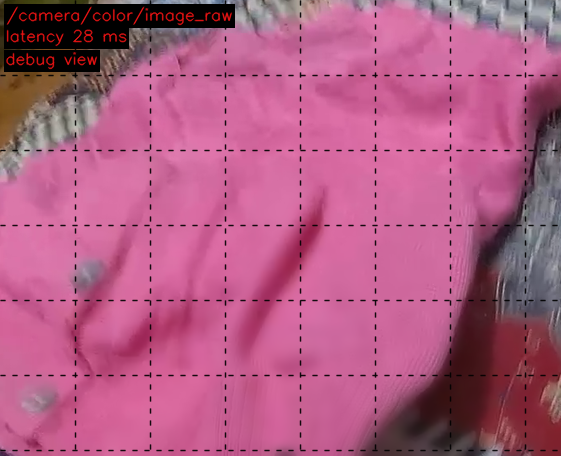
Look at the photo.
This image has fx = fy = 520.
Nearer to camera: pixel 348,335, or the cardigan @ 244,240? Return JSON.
{"answer": "pixel 348,335"}
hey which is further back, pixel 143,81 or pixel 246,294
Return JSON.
{"answer": "pixel 143,81"}
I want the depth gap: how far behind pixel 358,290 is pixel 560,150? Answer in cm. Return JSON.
{"answer_cm": 3.3}
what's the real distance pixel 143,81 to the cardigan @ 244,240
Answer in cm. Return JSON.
{"answer_cm": 20.7}
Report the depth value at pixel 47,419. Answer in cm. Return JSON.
{"answer_cm": 17.0}
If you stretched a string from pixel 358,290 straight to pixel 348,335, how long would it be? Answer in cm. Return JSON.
{"answer_cm": 1.7}
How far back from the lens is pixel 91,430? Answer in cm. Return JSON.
{"answer_cm": 16.3}
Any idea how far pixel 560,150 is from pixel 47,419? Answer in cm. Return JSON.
{"answer_cm": 22.7}
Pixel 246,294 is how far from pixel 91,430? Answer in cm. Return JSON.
{"answer_cm": 7.2}
